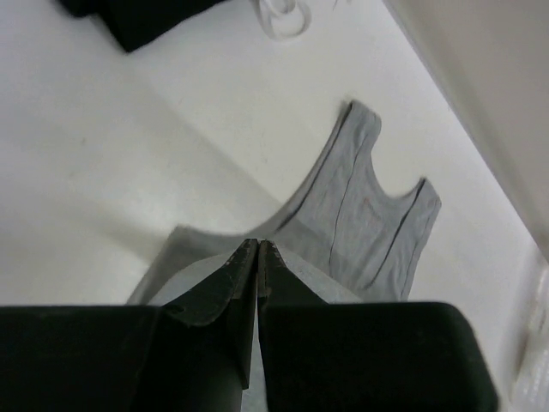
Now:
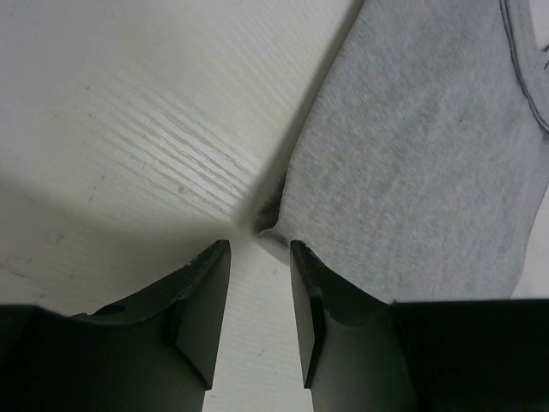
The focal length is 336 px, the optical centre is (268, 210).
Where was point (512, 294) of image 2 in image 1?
hidden
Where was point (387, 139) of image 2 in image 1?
hidden
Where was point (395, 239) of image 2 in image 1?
hidden
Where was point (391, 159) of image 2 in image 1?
hidden
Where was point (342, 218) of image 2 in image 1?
hidden
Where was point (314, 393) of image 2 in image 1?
on the gripper
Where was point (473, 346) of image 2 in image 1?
on the gripper
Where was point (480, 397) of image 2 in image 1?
on the gripper
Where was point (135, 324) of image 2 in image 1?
on the gripper
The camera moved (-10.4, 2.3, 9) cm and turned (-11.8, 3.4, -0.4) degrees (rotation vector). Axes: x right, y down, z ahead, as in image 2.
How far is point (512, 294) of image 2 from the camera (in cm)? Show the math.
Same point in image 1: hidden, so can't triangulate
Depth by eye ≈ 41.4 cm
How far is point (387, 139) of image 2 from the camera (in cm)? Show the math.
Same point in image 1: hidden, so can't triangulate
Depth by eye ≈ 21.1 cm
